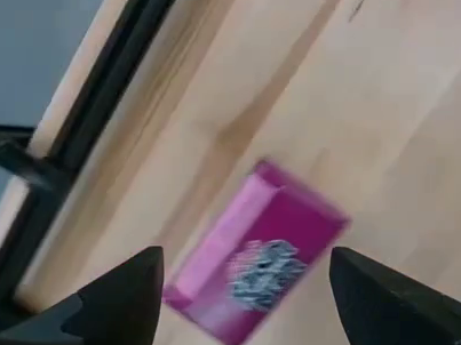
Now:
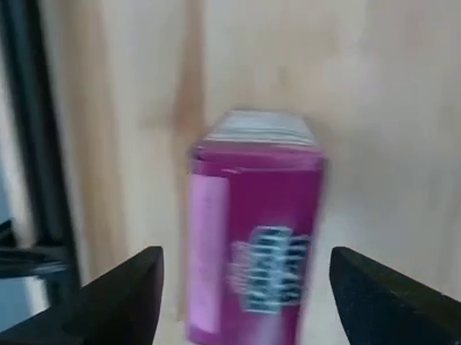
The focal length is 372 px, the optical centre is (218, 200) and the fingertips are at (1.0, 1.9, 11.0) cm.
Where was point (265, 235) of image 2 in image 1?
[276, 248]
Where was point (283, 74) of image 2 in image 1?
[322, 155]
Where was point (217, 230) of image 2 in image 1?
[245, 224]
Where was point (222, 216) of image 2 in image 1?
[255, 216]
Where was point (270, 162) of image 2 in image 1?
[310, 199]
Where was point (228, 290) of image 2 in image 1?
[222, 273]
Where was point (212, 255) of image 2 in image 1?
[230, 239]
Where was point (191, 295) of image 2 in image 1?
[192, 260]
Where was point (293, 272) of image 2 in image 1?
[279, 285]
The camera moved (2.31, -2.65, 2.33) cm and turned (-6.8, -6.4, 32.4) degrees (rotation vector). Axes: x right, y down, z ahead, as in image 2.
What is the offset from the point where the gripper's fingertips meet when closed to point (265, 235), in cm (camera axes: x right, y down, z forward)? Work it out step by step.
In image 1: (276, 248)
Lens distortion: small
Corrected for the turn = (276, 248) rotated by (6.8, 6.4, -32.4) degrees = (322, 156)
Parallax in y = 156 - 235 = -79 px
Pixels from centre = 156 - 200 = -44 px
Depth = (focal length * move down - pixels from centre * move ahead) / parallax = (372 * (-2.65) - (-44) * 2.33) / (-79) = (-985.8 - (-102.52)) / (-79) = -883.28 / (-79) = 11.2 cm
Right of the camera = (x - centre x) * depth / focal length = (265 - 218) * 11.2 / 372 = 1.4 cm
Down from the camera = (y - centre y) * depth / focal length = (235 - 200) * 11.2 / 372 = 1.1 cm
Offset = (right, down, depth) - fingertips = (1.4, 1.1, 11.2) - (1.0, 1.9, 11.0) = (0.4, -0.8, 0.2) cm
Between the fingers? maybe
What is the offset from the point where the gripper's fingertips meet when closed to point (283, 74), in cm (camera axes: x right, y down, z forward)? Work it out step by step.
In image 1: (322, 155)
Lens distortion: small
Corrected for the turn = (322, 155) rotated by (6.8, 6.4, -32.4) degrees = (314, 45)
Parallax in x = 314 - 283 = 31 px
Pixels from centre = 314 - 218 = 96 px
Depth = (focal length * move right - pixels from centre * move ahead) / parallax = (372 * 2.31 - 96 * 2.33) / 31 = (859.32 - 223.68) / 31 = 635.64 / 31 = 20.5 cm
Right of the camera = (x - centre x) * depth / focal length = (283 - 218) * 20.5 / 372 = 3.6 cm
Down from the camera = (y - centre y) * depth / focal length = (74 - 200) * 20.5 / 372 = -6.9 cm
Offset = (right, down, depth) - fingertips = (3.6, -6.9, 20.5) - (1.0, 1.9, 11.0) = (2.6, -8.8, 9.5) cm
Between the fingers? no
